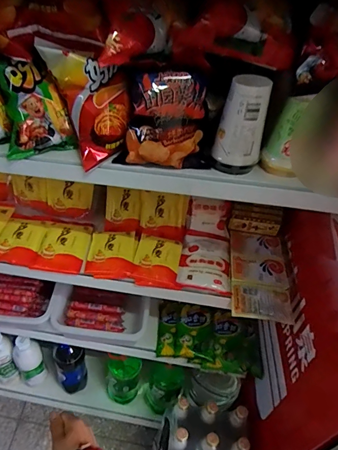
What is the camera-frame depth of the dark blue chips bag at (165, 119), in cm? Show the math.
Opposite edges: (165, 69), (165, 167)
True span across the line of sight ~ 15.3 cm
Span in pixels = 167 - 69 = 98 px
Focal length ~ 350 px
Distance from the camera = focal length * true span / span in pixels = 350 * 15.3 / 98 = 54.6 cm
